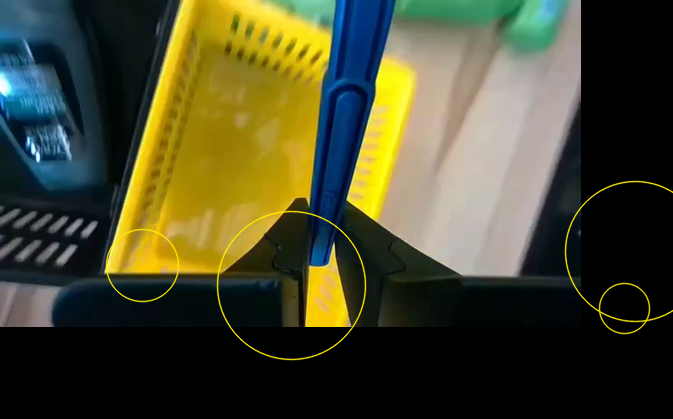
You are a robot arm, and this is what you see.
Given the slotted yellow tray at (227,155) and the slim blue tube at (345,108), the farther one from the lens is the slotted yellow tray.
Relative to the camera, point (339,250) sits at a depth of 90mm.
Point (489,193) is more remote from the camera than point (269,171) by 63mm.
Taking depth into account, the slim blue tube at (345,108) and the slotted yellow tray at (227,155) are 126mm apart.
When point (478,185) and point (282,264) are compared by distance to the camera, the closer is point (282,264).
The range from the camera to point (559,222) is 278mm.
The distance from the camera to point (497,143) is 246mm.
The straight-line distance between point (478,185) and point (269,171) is 181mm.
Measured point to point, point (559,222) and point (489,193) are 97mm apart.
